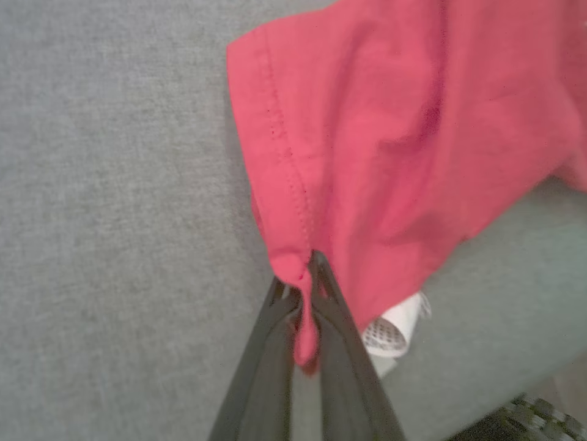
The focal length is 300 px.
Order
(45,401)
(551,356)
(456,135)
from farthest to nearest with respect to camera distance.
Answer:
(551,356) → (456,135) → (45,401)

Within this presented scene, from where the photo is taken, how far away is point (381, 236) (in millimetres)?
113

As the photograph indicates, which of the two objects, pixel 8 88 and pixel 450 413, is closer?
pixel 8 88

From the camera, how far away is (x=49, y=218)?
0.328 ft

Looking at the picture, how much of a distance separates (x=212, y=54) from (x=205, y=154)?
4.7cm

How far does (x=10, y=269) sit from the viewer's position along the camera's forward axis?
0.094 m

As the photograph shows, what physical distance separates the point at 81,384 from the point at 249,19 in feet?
0.531

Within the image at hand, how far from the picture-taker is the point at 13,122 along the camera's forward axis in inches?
4.09

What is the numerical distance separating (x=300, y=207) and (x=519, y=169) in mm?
97

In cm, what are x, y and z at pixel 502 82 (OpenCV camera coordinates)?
(8.4, -5.5, 11.6)

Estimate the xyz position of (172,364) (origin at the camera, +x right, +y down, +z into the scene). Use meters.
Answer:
(-0.042, 0.050, 0.102)

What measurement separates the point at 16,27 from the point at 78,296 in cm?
10.7

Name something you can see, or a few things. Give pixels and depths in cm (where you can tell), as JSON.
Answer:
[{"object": "white tag", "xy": [395, 322]}, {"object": "red fabric", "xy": [376, 152], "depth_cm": 11.0}]

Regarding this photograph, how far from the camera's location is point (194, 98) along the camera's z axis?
12.4cm

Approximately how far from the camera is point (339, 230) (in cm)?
10.4

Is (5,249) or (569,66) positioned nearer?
(5,249)

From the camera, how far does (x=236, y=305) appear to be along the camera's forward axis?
0.111m

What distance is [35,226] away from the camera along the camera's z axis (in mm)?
98
